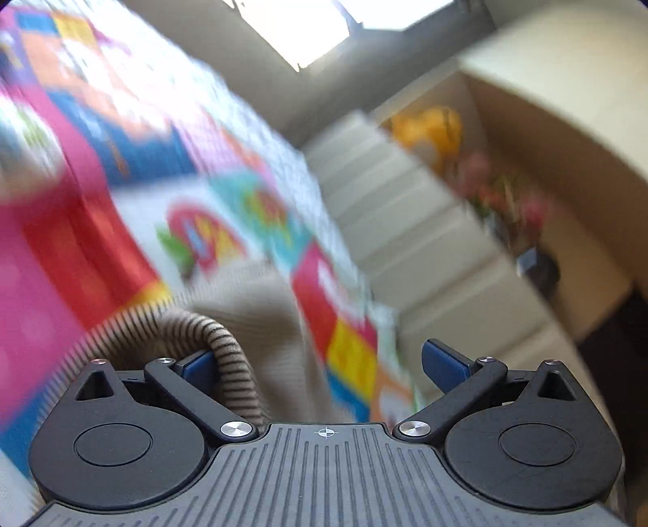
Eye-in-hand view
Operator: which is deeper point column 388, row 140 or point column 461, row 219
Robot: point column 388, row 140
Operator: Tell me which of point column 77, row 166 and point column 116, row 101 is more distant from the lens.
Robot: point column 116, row 101
Operator: Which of point column 85, row 320 and point column 228, row 210 is at the front, depth-wise?
Robot: point column 85, row 320
Operator: If you measured straight from point column 461, row 219 to point column 116, row 101 with a ruler, what would you get? (Unit: mm) Digits only.
Robot: 749
